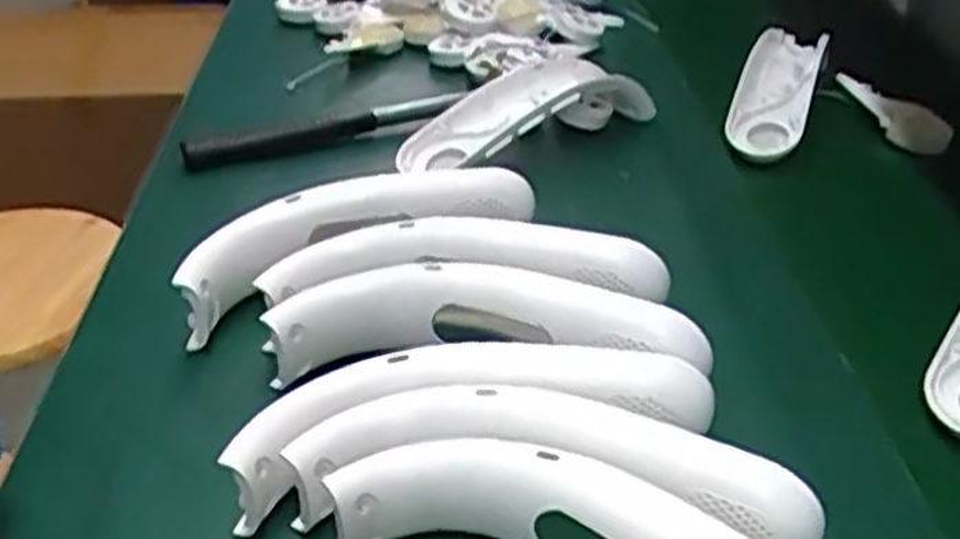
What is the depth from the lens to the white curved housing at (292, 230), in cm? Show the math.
Opposite edges: (187, 320), (531, 184)
Physical size across the view: about 19.8 cm
Size in the image = sqrt((531 - 187)^2 + (320 - 184)^2) = 370 px
Focal length: about 970 px
Distance = focal length * physical size / size in the image = 970 * 19.8 / 370 = 51.9 cm
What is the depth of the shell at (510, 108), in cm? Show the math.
Opposite edges: (395, 155), (647, 91)
Physical size across the view: about 17.5 cm
Size in the image = sqrt((647 - 395)^2 + (155 - 91)^2) = 260 px
Distance = focal length * physical size / size in the image = 970 * 17.5 / 260 = 65.3 cm
